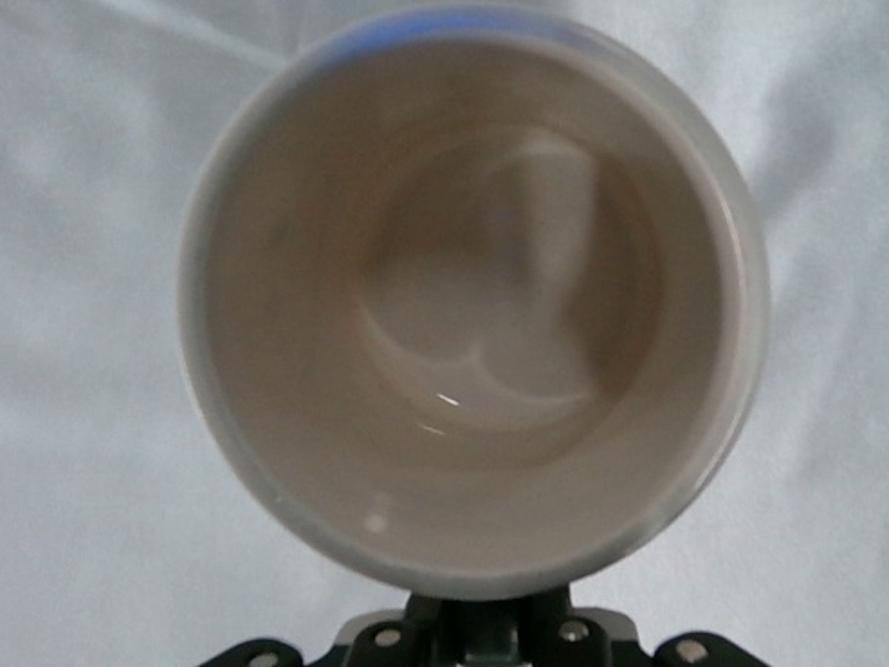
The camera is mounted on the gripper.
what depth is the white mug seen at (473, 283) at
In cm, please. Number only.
19.4
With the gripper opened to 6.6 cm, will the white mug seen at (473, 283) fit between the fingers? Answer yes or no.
no
